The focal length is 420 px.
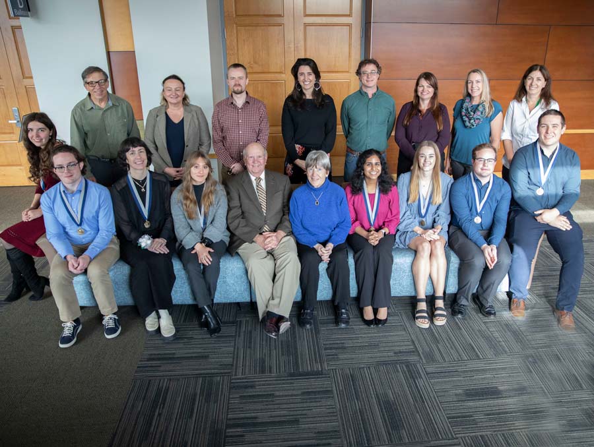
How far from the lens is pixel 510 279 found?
3.40 meters

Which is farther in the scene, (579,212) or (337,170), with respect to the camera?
(337,170)

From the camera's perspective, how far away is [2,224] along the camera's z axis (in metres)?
5.11

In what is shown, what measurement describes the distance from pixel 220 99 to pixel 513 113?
3.53 m

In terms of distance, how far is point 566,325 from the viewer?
10.3 ft

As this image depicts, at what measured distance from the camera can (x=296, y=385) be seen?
8.63ft

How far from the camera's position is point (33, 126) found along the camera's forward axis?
10.9 feet

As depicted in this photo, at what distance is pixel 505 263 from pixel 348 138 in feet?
6.01

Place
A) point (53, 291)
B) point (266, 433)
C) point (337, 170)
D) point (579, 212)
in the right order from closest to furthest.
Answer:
point (266, 433) → point (53, 291) → point (579, 212) → point (337, 170)

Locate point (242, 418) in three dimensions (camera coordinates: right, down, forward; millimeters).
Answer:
(-310, 1110, 2391)

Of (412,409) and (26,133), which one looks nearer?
(412,409)

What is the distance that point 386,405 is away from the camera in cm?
246

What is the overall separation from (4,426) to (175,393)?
3.05ft

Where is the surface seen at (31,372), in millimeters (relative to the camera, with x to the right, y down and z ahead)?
(-1744, 981, 2756)

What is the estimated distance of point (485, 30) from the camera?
572 cm

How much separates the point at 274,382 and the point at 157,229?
1.55 meters

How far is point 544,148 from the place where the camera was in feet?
11.0

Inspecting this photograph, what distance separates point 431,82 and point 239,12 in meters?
3.14

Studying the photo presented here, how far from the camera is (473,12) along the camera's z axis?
5641 millimetres

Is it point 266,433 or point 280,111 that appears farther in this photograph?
point 280,111

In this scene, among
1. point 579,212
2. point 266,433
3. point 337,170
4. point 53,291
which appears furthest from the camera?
point 337,170

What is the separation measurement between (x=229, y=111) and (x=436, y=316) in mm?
2502

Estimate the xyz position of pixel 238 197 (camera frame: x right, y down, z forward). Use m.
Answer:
(-0.48, -0.21, 3.42)
